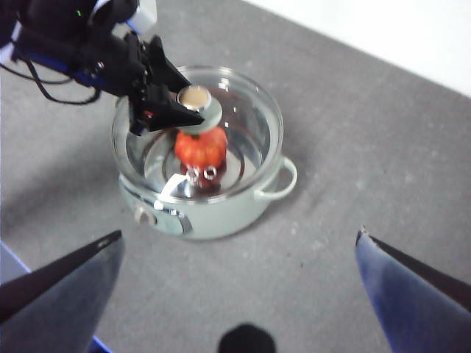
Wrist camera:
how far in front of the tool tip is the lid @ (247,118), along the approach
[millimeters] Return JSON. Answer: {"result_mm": 415}
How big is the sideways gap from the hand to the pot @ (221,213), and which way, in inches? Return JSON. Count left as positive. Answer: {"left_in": 1.0}
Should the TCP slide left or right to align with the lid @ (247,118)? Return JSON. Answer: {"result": "right"}
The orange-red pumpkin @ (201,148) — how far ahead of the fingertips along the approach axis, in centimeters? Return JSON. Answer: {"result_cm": 34.9}
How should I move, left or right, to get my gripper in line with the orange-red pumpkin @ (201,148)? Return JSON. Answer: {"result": "left"}
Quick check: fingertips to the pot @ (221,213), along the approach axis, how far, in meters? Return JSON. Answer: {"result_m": 0.270}
